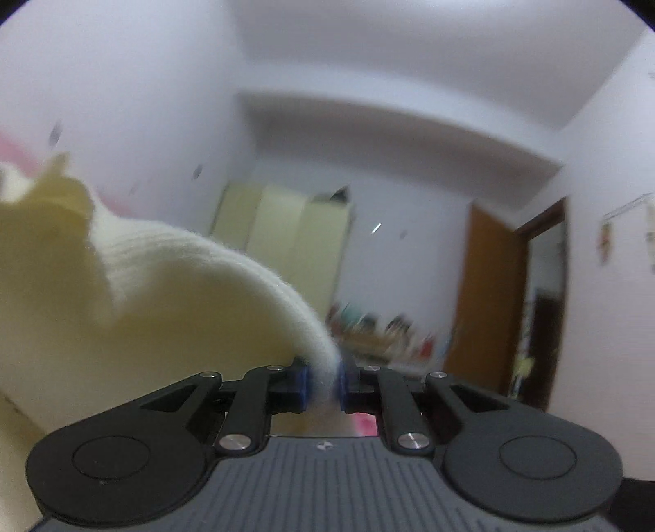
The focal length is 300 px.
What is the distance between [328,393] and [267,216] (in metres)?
2.22

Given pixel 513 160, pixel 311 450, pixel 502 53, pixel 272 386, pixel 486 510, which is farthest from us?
pixel 513 160

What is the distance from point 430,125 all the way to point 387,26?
88.8 centimetres

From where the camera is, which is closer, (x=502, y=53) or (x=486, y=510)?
(x=486, y=510)

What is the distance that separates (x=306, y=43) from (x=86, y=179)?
5.812ft

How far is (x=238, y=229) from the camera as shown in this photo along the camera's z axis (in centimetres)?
224.6

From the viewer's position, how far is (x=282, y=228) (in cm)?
222.4

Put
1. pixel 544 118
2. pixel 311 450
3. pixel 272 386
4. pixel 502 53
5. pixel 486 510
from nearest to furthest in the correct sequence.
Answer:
pixel 486 510 → pixel 311 450 → pixel 272 386 → pixel 502 53 → pixel 544 118

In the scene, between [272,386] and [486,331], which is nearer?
[272,386]

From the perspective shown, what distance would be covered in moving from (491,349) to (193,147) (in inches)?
103.08

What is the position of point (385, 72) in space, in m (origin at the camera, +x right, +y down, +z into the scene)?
(0.462, -1.611, 1.917)

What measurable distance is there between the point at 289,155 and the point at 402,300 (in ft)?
5.52

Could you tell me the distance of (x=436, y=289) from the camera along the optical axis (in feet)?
7.76

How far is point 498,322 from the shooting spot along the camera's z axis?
2.18 metres

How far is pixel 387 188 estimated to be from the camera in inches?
101.20

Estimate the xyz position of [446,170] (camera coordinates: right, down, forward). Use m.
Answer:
(1.117, -1.023, 2.525)

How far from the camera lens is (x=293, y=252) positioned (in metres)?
2.21

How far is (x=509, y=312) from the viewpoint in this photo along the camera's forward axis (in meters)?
2.23

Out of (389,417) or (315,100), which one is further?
(315,100)

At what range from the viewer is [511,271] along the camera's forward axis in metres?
2.27

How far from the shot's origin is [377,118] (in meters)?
2.21

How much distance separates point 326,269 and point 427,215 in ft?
3.38

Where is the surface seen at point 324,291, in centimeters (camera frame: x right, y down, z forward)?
(-0.7, 7.3, 217.3)
